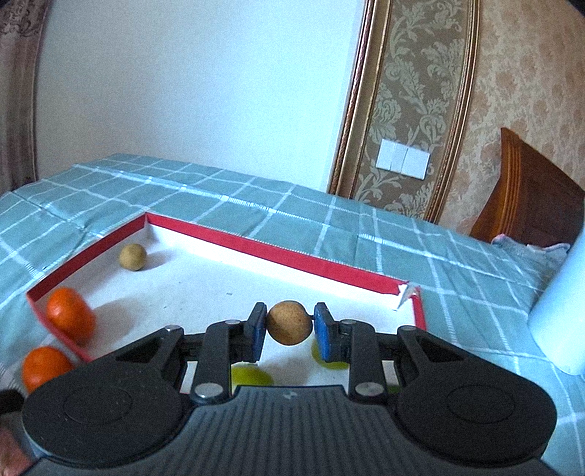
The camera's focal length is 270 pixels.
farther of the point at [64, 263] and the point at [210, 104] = the point at [210, 104]
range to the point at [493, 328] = 0.27 m
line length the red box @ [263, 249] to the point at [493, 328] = 0.31 m
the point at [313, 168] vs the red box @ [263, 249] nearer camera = the red box @ [263, 249]
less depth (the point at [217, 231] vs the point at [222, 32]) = the point at [217, 231]
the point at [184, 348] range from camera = 0.08 m
